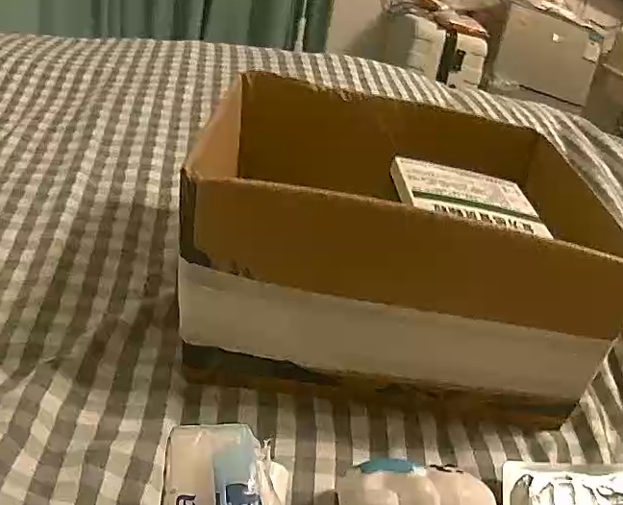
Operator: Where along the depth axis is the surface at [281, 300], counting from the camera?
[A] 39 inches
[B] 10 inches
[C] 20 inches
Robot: B
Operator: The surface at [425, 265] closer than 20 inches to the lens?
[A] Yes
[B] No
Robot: A
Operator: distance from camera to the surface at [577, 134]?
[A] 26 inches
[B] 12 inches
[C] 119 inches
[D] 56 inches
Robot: A
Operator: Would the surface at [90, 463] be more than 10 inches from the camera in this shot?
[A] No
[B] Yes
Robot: A
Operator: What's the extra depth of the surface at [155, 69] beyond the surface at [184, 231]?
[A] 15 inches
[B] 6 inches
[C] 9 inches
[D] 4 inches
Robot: A
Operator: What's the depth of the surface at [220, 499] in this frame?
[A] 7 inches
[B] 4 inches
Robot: B
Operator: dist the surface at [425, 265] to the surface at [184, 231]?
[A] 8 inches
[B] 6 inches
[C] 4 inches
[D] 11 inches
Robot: C
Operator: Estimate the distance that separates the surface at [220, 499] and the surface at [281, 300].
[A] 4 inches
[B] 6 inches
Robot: B
